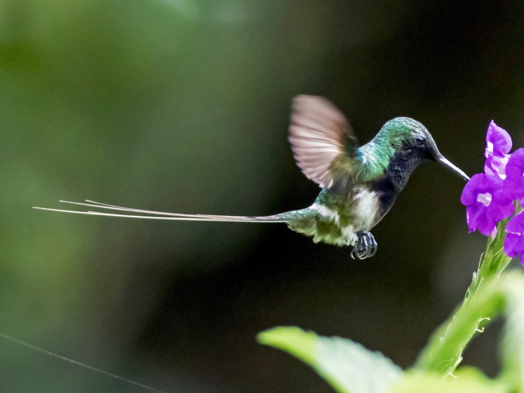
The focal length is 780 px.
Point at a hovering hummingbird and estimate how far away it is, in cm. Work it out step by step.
Pixel: (334, 174)
Endpoints: (42, 209), (441, 155)
Size in pixels = √((441 − 42)² + (209 − 155)²) = 403 px
Real size ≈ 11.0 cm
Depth = focal length × real size / size in pixels = 780 × 11.0 / 403 = 21.3 cm
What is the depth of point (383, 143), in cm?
22.0
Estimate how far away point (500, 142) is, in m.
0.186
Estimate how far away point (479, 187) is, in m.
0.177
